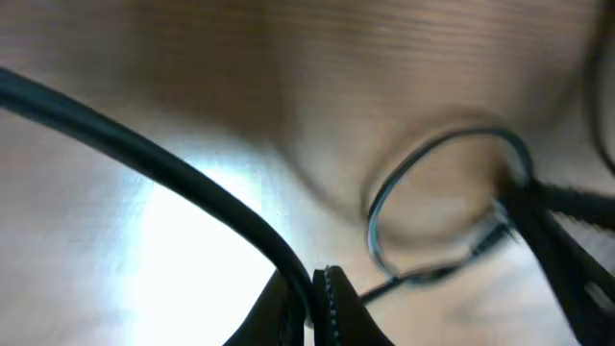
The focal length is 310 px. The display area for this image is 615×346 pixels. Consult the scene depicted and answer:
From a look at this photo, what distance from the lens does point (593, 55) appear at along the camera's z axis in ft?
0.559

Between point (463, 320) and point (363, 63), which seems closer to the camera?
point (363, 63)

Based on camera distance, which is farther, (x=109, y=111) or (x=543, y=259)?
(x=543, y=259)

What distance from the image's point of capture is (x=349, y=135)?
14.2cm

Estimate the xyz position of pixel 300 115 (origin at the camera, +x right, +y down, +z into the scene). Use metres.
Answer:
(-0.004, -0.024, 0.132)

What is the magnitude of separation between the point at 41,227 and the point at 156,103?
6.4 cm

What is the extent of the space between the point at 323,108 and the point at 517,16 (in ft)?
0.342

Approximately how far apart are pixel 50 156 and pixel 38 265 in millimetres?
47

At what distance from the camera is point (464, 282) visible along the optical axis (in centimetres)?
21.0

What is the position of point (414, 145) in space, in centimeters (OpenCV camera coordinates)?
(5.2, -1.4, 15.6)

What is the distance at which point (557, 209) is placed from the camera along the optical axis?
15.6cm

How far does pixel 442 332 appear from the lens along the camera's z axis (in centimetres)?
22.4

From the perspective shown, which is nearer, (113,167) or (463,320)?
(113,167)

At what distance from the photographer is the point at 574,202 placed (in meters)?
0.147

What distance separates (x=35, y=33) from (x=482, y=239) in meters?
0.238

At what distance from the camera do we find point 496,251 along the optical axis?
20.8cm

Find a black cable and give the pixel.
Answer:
(174, 173)

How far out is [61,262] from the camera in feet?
0.405
